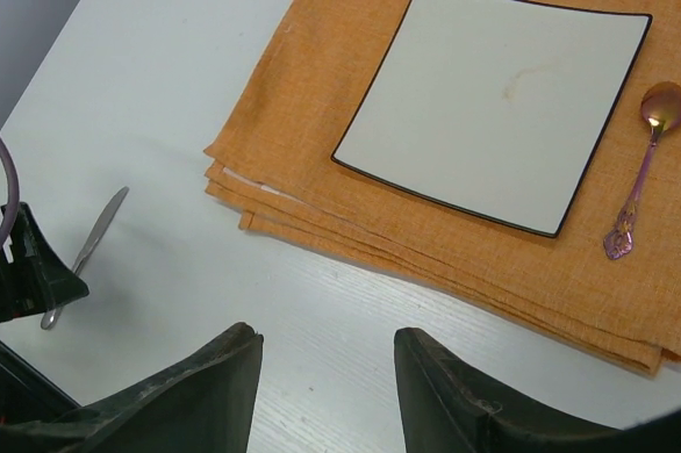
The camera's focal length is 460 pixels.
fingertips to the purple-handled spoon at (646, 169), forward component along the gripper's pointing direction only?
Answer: 228 mm
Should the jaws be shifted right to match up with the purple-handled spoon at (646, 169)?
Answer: yes
